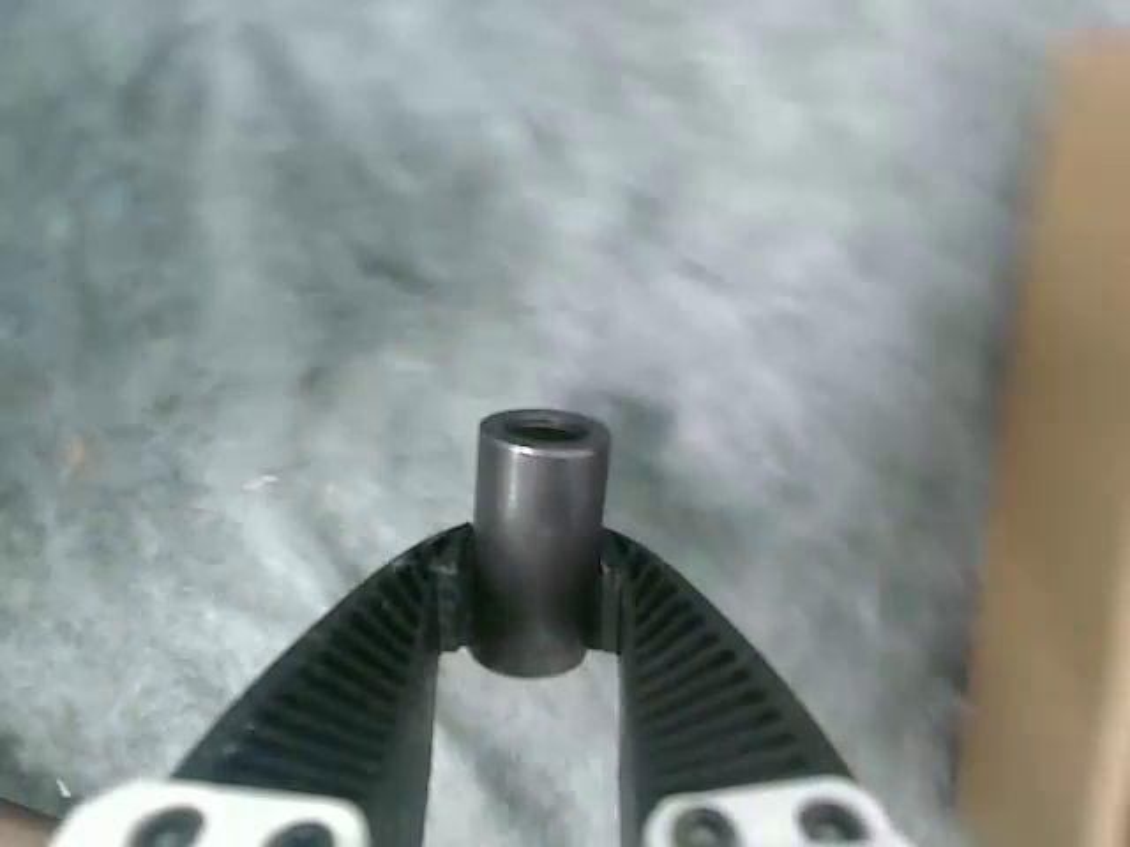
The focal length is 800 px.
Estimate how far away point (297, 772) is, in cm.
8.2
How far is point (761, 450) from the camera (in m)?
0.16
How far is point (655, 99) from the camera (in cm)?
14.5
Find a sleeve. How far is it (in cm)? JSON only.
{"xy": [542, 503], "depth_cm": 11.3}
